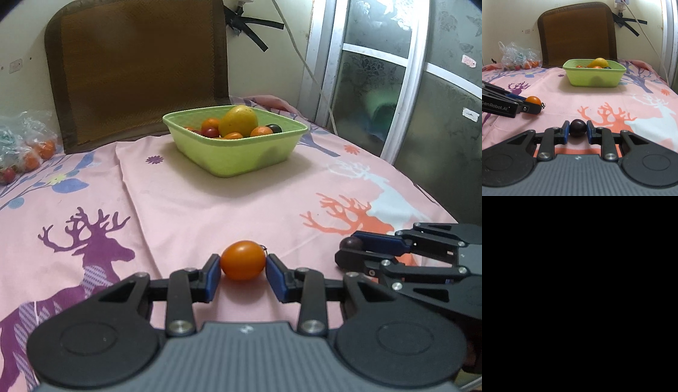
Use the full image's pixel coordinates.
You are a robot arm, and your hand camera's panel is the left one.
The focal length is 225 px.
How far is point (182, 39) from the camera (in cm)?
35.1
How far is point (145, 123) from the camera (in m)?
0.396
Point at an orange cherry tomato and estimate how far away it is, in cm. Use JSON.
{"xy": [242, 260], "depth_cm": 13.7}
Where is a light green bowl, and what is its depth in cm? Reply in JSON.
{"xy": [241, 154], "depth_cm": 24.3}
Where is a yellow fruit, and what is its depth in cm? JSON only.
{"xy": [238, 119], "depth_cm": 30.3}
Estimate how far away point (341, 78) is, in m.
0.534
